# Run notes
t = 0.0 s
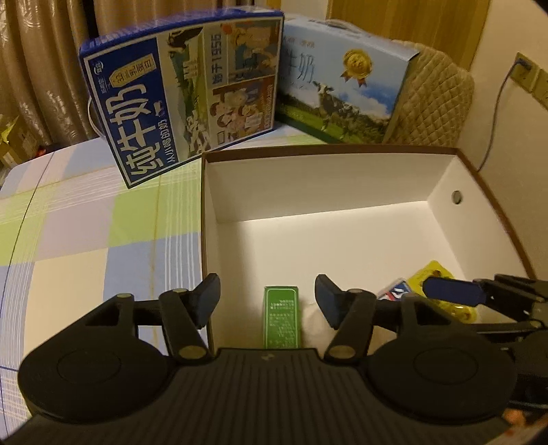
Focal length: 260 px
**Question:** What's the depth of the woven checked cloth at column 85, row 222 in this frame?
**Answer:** 31.3 centimeters.

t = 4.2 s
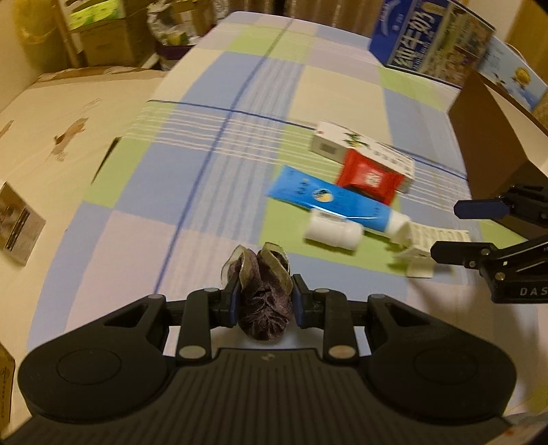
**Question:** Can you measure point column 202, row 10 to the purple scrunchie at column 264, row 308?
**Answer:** 113.0 centimeters.

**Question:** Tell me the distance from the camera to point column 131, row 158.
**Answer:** 25.3 centimeters.

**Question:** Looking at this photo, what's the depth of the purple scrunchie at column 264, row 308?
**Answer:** 13.3 centimeters.

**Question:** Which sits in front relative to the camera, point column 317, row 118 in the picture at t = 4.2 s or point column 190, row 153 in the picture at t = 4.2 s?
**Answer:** Point column 190, row 153 in the picture at t = 4.2 s.

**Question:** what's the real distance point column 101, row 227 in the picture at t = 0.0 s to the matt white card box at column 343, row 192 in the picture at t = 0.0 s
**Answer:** 33.7 centimeters.

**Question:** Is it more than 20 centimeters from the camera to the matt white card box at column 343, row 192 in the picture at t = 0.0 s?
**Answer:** Yep.

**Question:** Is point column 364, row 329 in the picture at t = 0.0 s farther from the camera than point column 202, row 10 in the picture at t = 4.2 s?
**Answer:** Nope.

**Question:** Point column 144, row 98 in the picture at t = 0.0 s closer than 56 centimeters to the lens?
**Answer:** Yep.

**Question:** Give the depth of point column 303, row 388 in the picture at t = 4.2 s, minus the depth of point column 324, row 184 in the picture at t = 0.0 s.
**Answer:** -24.7 centimeters.

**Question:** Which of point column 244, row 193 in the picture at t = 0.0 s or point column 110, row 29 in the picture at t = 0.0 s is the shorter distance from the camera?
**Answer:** Point column 244, row 193 in the picture at t = 0.0 s.

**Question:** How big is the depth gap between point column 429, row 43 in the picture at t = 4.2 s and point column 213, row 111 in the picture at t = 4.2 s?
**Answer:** 6.6 centimeters.

